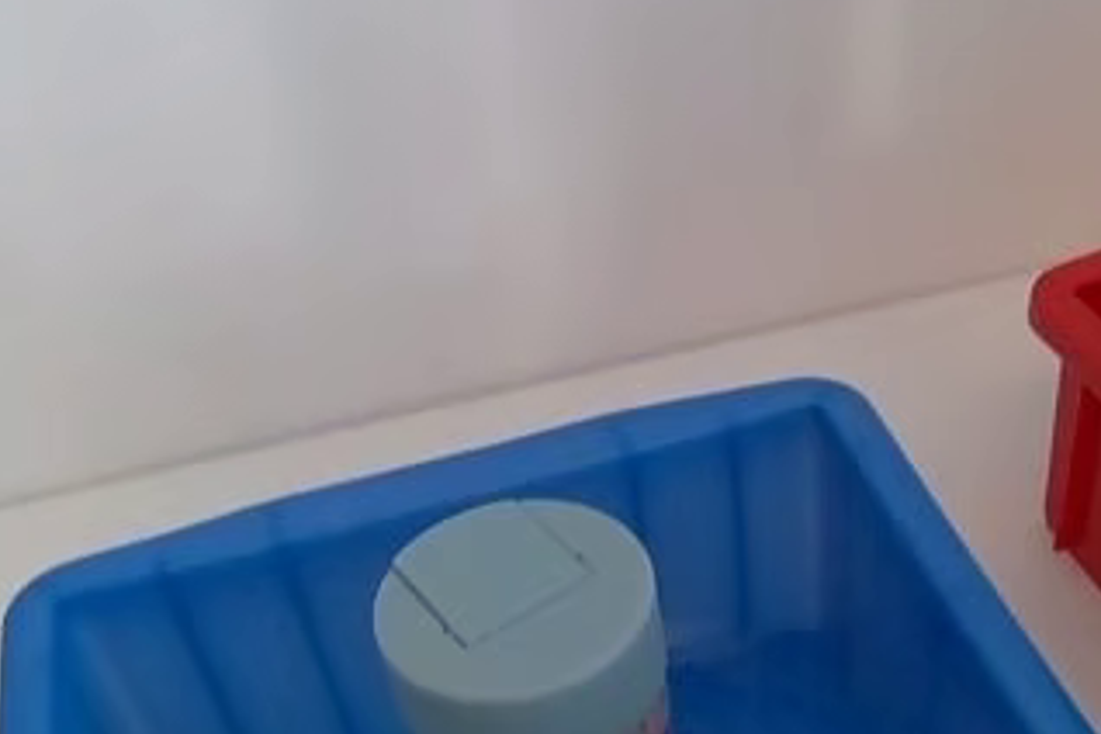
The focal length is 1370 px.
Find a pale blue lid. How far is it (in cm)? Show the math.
Pixel: (521, 624)
Opposite edges: (388, 670), (657, 602)
Size in pixels = √((657 - 388)² + (670 - 602)²) = 277 px
Actual size ≈ 4.5 cm
Distance = focal length × actual size / size in pixels = 1370 × 4.5 / 277 = 22.3 cm
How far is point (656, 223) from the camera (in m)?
0.389
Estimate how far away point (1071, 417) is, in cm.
32.5
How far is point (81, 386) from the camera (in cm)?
36.3
